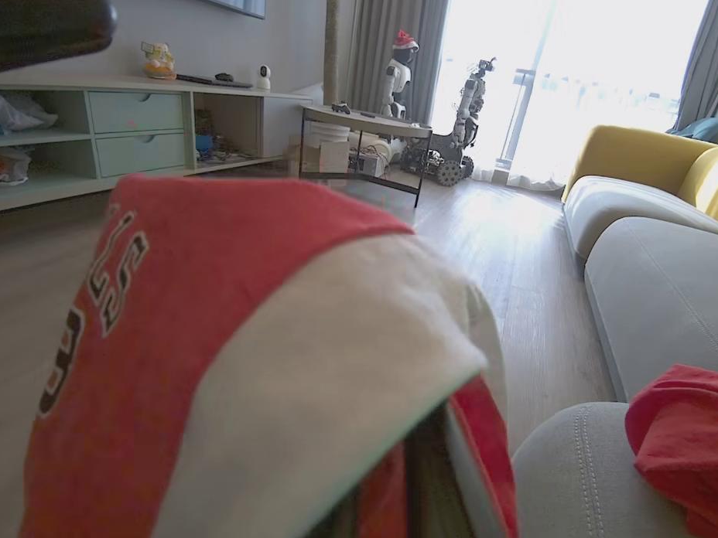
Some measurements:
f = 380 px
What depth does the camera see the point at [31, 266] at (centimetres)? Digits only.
124.3
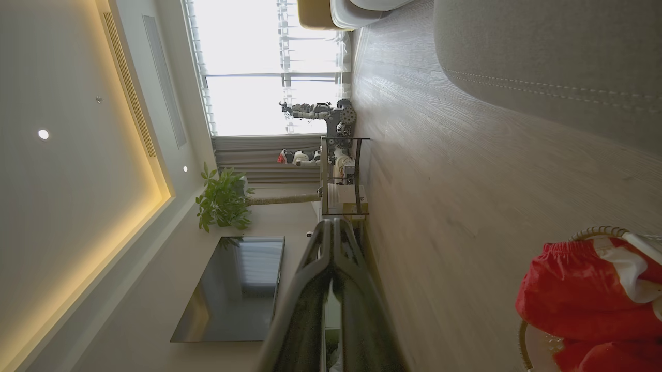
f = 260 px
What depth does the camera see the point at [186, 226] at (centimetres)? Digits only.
365.8
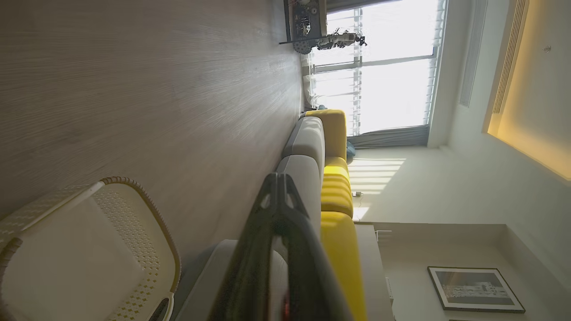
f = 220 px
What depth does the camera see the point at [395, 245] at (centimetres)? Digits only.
252.5
